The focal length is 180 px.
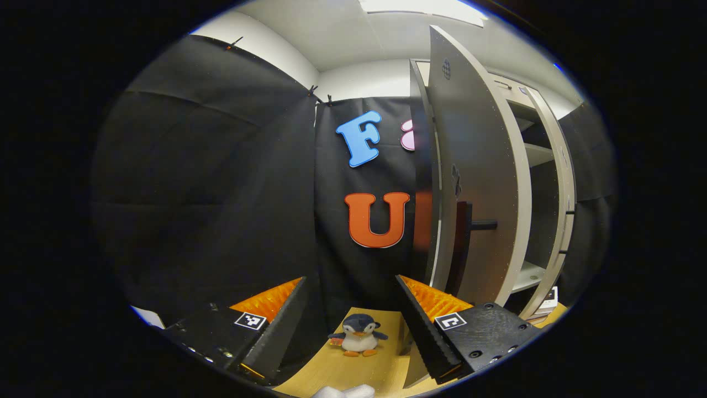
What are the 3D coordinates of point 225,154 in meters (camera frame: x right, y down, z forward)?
(-0.426, -0.177, 0.457)

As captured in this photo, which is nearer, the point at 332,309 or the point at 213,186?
the point at 213,186

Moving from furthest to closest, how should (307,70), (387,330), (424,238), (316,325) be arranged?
(307,70) > (316,325) > (387,330) > (424,238)

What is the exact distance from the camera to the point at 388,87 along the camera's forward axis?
52.57 inches

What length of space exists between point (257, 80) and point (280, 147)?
379 mm

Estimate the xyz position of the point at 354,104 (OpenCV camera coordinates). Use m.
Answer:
(0.012, -0.672, 0.934)

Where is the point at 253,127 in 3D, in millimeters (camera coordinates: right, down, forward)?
(-381, -318, 543)

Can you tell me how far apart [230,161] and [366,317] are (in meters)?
0.72

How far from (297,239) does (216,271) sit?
0.40m

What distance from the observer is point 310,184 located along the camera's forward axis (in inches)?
33.11

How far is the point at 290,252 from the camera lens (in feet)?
2.30

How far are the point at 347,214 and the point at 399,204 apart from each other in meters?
0.27

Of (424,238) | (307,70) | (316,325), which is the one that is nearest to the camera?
(424,238)

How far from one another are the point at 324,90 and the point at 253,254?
1.78 metres

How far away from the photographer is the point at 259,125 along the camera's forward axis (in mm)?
567

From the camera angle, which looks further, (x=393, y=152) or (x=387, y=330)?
(x=393, y=152)

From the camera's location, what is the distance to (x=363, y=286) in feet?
2.84

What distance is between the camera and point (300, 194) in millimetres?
780

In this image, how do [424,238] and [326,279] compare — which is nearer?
[424,238]

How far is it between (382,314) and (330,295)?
325mm

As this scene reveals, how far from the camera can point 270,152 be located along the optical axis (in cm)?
63.0

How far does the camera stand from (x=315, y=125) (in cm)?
93.5

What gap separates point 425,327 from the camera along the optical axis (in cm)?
6.4
